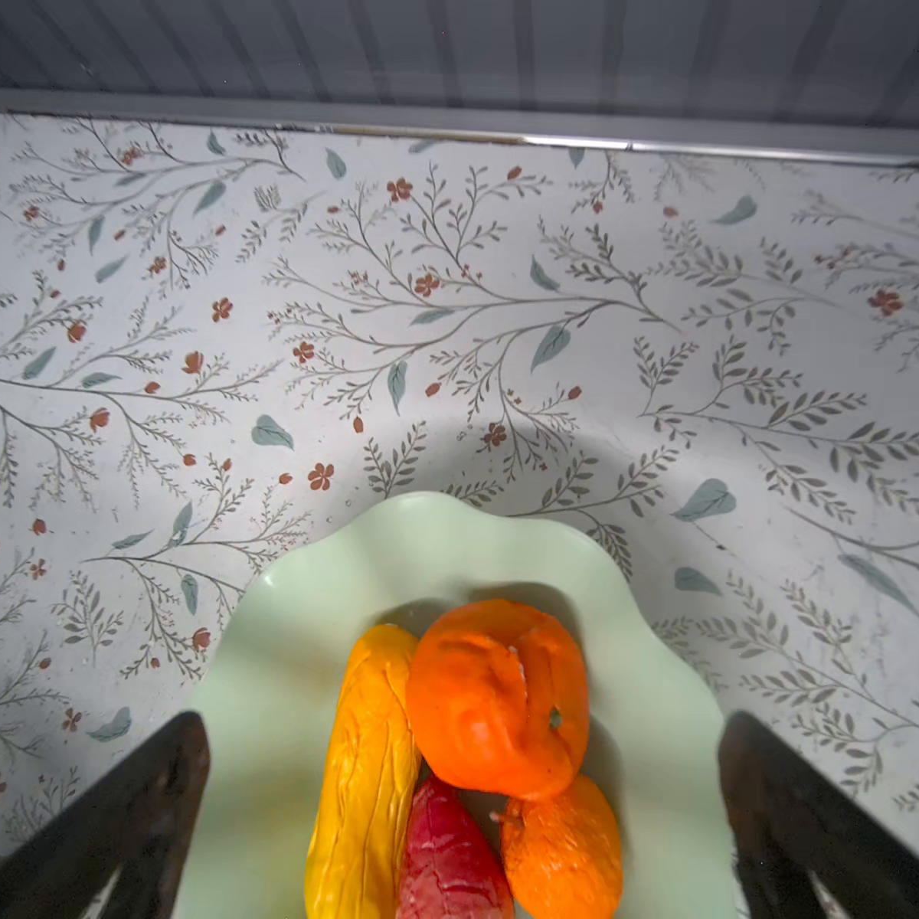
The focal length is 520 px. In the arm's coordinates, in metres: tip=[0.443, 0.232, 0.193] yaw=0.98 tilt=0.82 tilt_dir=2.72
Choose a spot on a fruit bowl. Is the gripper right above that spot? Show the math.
Fruit bowl: pixel (423, 557)
Going straight down, the gripper lands at: (512, 691)
Offset right in the image ≈ -0.039 m
Offset up in the image ≈ 0.050 m
Image right, in the arm's axes = (cos(yaw), sin(yaw)) = (cos(0.98), sin(0.98)) = (0.557, 0.830)
Image up, in the arm's axes = (-sin(yaw), cos(yaw)) = (-0.830, 0.557)
Move = offset right × image right + offset up × image up = -0.039 × (0.557, 0.830) + 0.050 × (-0.830, 0.557) = (-0.063, -0.005) m
New position = tip + move = (0.443, 0.232) + (-0.063, -0.005) = (0.380, 0.227) m
Length of the move = √((-0.063)² + (-0.005)²) = 0.063 m
Lined up (within 0.02 m)? 0.063 ≥ 0.02, so no
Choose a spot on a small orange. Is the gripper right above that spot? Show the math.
Small orange: pixel (560, 834)
Going straight down, the gripper lands at: (512, 691)
Offset right in the image ≈ 0.015 m
Offset up in the image ≈ -0.049 m
Image right, in the arm's axes = (cos(yaw), sin(yaw)) = (cos(0.98), sin(0.98)) = (0.557, 0.830)
Image up, in the arm's axes = (-sin(yaw), cos(yaw)) = (-0.830, 0.557)
Move = offset right × image right + offset up × image up = 0.015 × (0.557, 0.830) + (-0.049) × (-0.830, 0.557) = (0.049, -0.015) m
New position = tip + move = (0.443, 0.232) + (0.049, -0.015) = (0.492, 0.217) m
Length of the move = √(0.049² + (-0.015)²) = 0.051 m
Lined up (within 0.02 m)? 0.051 ≥ 0.02, so no
